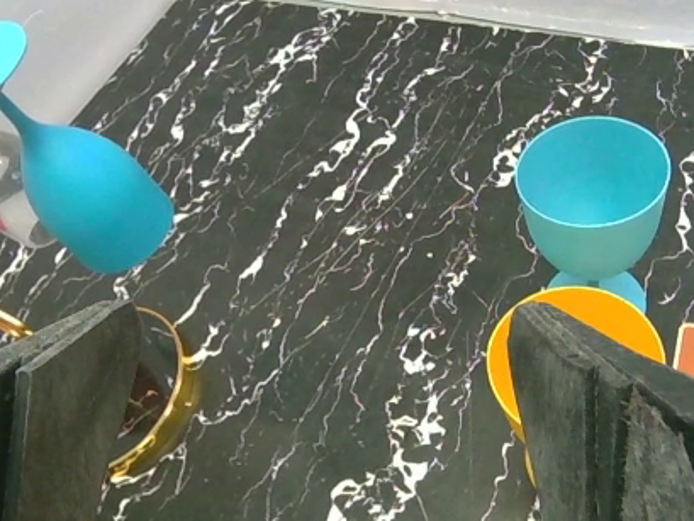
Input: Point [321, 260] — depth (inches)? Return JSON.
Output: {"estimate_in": 24.2}
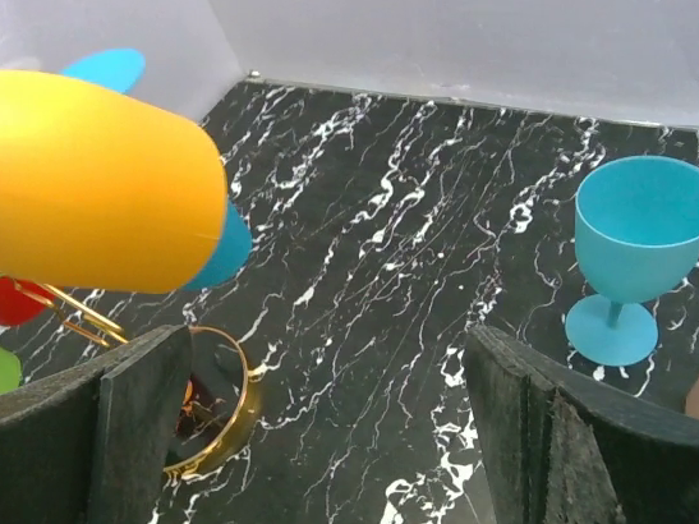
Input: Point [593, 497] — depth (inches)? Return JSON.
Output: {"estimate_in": 2.9}
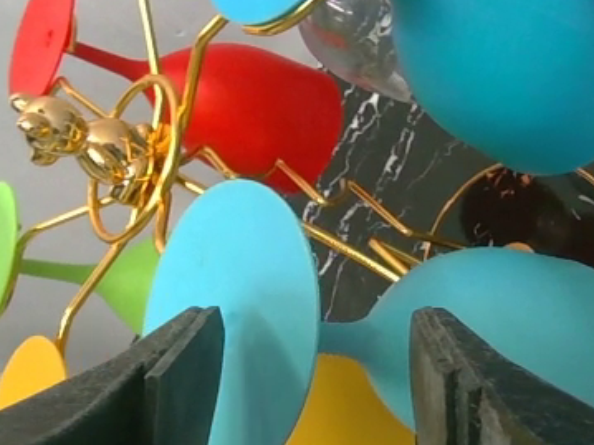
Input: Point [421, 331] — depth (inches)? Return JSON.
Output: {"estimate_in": 5.2}
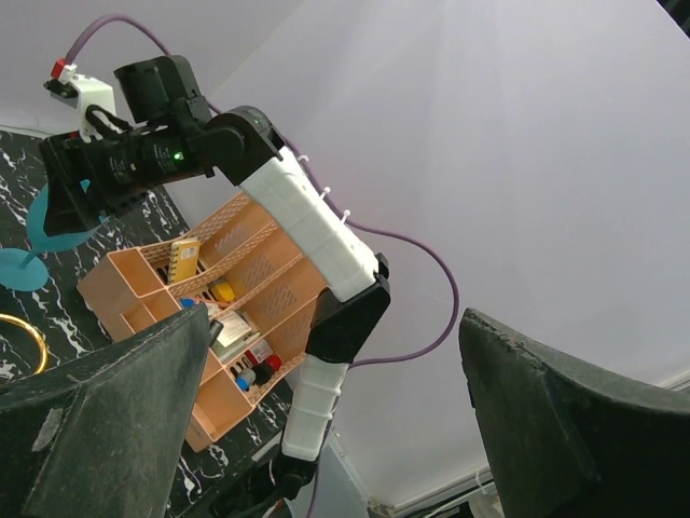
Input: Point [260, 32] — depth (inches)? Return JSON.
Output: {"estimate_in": 36.6}
